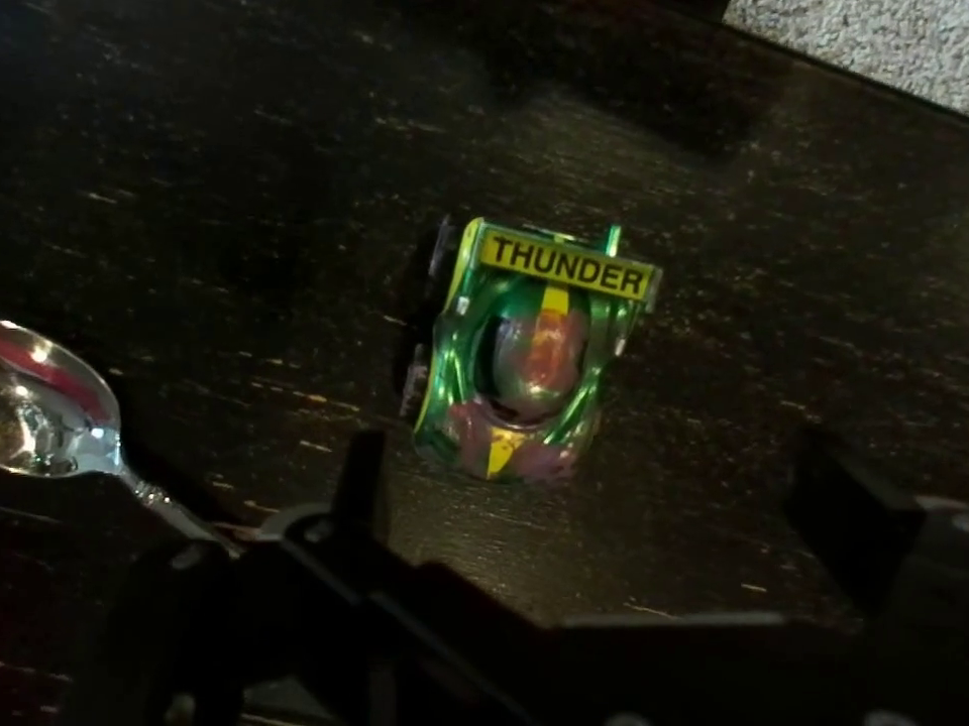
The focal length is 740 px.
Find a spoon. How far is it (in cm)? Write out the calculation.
Position in the image: (3, 393)
Opposite edges: (27, 475), (84, 362)
Size in the image = √((84 − 27)² + (475 − 362)²) = 127 px
Actual size ≈ 3.9 cm
Distance = focal length × actual size ÷ size in the image = 740 × 3.9 ÷ 127 = 22.7 cm
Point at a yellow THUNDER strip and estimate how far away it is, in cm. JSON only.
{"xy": [566, 265], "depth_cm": 19.9}
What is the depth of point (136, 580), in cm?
10.2
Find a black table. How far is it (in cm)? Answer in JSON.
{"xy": [205, 202], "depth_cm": 23.1}
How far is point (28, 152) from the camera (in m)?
0.225
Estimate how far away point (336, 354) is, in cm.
24.2
